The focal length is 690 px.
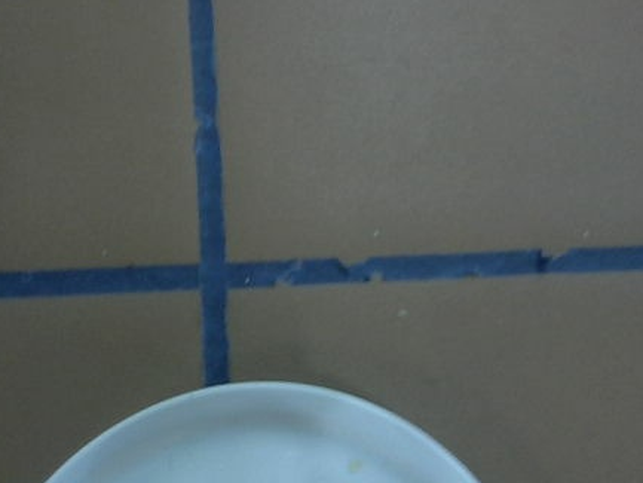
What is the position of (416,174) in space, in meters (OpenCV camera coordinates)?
(0.036, -0.025, 0.264)

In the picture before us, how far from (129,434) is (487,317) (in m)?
0.137

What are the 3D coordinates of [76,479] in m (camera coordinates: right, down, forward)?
(-0.079, 0.077, 0.217)

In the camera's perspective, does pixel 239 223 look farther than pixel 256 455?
Yes

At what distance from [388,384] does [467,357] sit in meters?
0.032

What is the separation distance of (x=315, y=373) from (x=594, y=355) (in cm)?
10.6

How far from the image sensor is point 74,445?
9.29 inches

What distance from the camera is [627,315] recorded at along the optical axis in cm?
27.1

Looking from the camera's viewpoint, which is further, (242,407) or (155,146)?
(155,146)

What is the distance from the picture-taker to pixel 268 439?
233 mm

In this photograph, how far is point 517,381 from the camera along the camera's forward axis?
0.861 ft

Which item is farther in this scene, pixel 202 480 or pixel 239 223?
pixel 239 223

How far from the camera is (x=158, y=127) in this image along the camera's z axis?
0.254 meters

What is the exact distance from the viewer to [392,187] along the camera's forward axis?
26.2 centimetres

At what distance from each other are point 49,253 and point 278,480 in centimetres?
11.4

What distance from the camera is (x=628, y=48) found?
289mm

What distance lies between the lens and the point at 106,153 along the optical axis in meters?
0.250

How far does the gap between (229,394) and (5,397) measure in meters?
0.080

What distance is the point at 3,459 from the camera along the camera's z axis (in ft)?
0.755

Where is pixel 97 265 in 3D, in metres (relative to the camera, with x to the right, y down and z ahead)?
(-0.082, 0.009, 0.244)

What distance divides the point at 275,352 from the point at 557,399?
0.350 ft
